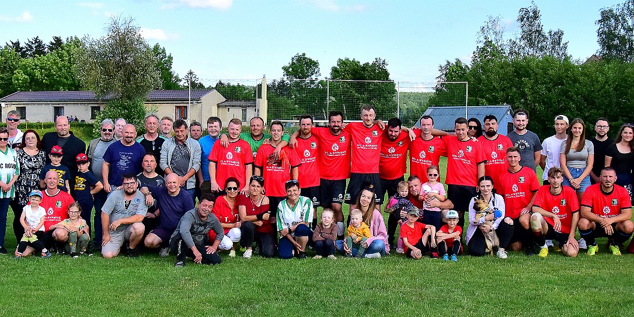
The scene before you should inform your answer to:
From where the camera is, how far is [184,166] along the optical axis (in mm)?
7676

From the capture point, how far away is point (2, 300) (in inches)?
199

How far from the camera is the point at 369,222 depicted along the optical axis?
287 inches

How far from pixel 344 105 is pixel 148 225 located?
12.4 meters

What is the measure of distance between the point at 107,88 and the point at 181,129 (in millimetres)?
26478

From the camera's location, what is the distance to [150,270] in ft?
20.5

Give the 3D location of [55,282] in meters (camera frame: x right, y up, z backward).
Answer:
(-2.57, -1.22, -5.71)

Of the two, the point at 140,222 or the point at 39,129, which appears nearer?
the point at 140,222

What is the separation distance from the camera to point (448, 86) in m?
20.8

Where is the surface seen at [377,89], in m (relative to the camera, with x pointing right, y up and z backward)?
(2.01, 2.31, -19.33)

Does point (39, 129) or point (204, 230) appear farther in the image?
point (39, 129)

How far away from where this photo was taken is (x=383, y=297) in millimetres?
5230

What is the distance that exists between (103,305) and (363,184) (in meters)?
3.85

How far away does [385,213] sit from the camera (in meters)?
10.9

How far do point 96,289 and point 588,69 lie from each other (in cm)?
3391

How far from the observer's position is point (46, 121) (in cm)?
4703

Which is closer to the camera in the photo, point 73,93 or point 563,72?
point 563,72

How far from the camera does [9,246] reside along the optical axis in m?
7.77

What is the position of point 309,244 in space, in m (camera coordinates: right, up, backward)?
(-0.10, -1.10, -7.39)

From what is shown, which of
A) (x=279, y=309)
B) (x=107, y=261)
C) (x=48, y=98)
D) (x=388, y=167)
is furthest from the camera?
(x=48, y=98)

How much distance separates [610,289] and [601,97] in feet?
97.5

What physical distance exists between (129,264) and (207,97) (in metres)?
11.6

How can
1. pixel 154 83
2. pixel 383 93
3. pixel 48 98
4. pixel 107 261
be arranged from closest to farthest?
pixel 107 261
pixel 383 93
pixel 154 83
pixel 48 98
